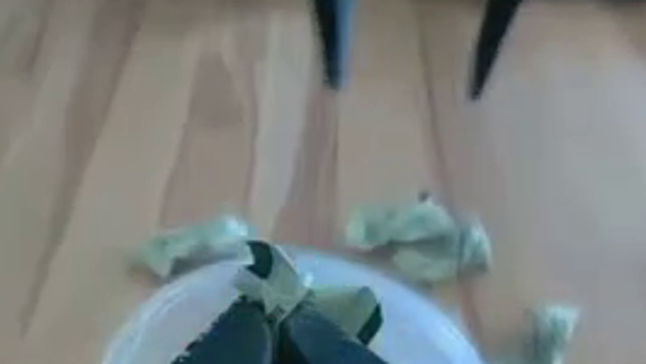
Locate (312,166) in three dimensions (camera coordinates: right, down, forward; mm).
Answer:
(-7, -8, 423)

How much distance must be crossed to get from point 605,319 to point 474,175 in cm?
10.3

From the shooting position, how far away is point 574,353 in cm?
34.1

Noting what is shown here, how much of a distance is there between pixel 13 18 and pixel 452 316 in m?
0.358

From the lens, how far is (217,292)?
9.34 inches

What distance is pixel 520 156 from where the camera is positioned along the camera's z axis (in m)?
0.445

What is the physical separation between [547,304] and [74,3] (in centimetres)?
37.4

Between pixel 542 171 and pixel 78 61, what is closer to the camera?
pixel 542 171

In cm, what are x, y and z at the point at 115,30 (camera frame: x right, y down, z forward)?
(-13.9, -10.1, 51.9)

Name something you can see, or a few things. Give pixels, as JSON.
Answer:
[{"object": "small sachet", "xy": [278, 275]}]

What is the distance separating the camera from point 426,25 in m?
0.556

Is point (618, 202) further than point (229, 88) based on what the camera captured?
No

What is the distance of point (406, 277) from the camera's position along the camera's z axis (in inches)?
14.34

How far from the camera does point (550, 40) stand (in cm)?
55.2

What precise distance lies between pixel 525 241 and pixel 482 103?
0.118 metres

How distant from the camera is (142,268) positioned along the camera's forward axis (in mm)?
354

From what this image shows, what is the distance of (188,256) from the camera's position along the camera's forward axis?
35.6 cm

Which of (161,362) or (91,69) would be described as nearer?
(161,362)
